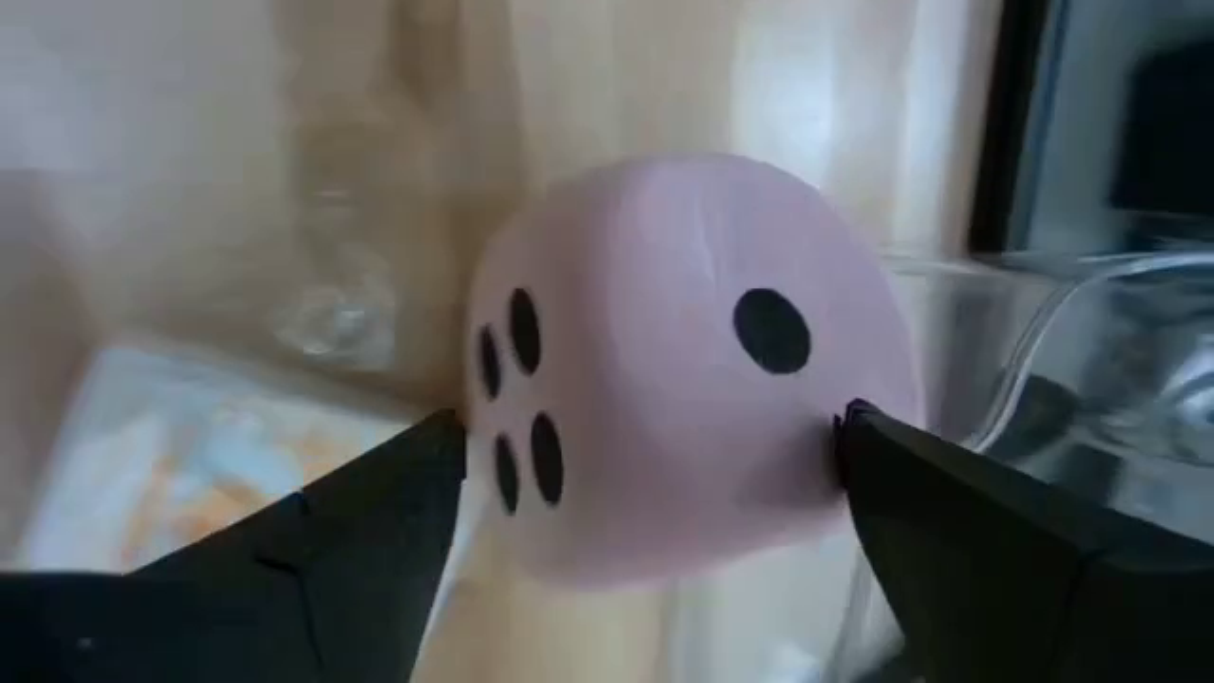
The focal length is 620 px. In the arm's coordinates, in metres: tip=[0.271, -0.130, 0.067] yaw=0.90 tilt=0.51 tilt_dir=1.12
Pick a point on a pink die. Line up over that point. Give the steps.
Pink die: pixel (683, 361)
Where the gripper would land: (662, 440)
Offset right in the picture ≈ -0.003 m
Offset up in the picture ≈ 0.017 m
Picture right, in the arm's axes = (cos(yaw), sin(yaw)) = (cos(0.90), sin(0.90)) = (0.622, 0.783)
Picture up, in the arm's axes = (-sin(yaw), cos(yaw)) = (-0.783, 0.622)
Move = offset right * picture right + offset up * picture up = -0.003 * (0.622, 0.783) + 0.017 * (-0.783, 0.622) = (-0.015, 0.008) m
Goal = tip + move = (0.271, -0.130) + (-0.015, 0.008) = (0.256, -0.122) m
Distance to move = sqrt((-0.015)^2 + 0.008^2) = 0.017 m
Lined up before moving (within 0.02 m)? 0.017 < 0.02, so yes
